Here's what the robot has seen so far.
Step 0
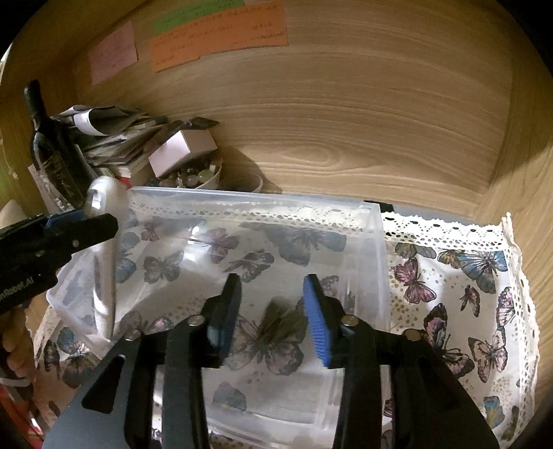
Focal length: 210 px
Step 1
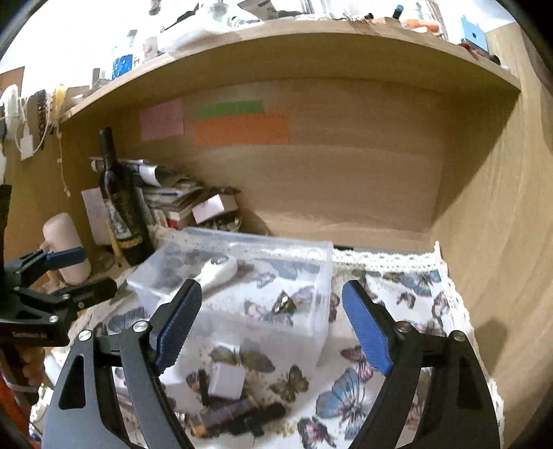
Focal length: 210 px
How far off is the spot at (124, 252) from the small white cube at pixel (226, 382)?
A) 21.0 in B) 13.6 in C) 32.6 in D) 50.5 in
B) 13.6 in

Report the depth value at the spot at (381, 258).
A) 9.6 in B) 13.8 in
B) 13.8 in

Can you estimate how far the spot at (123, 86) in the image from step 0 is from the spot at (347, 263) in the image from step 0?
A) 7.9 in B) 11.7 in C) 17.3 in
C) 17.3 in

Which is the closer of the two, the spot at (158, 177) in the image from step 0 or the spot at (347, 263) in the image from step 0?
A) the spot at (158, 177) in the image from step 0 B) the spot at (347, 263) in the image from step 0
B) the spot at (347, 263) in the image from step 0

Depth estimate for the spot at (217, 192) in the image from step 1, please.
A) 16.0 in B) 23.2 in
A) 16.0 in

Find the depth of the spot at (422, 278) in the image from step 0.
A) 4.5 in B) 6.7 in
B) 6.7 in

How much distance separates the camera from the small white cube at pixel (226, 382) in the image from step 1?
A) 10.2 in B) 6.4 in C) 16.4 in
B) 6.4 in

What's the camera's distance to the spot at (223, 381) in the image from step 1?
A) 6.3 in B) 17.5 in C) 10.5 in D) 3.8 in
A) 6.3 in

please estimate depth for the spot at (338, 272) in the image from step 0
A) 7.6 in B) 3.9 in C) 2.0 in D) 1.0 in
A) 7.6 in

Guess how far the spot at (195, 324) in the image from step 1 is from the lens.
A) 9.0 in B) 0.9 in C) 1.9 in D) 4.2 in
A) 9.0 in

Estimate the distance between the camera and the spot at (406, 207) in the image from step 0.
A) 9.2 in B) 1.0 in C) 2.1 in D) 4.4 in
A) 9.2 in

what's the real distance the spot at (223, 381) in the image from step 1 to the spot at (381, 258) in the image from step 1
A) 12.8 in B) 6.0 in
A) 12.8 in

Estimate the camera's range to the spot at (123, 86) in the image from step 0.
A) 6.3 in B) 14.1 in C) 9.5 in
C) 9.5 in

